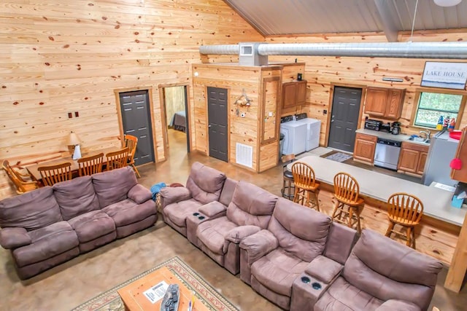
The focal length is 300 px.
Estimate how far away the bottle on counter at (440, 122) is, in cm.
690.2
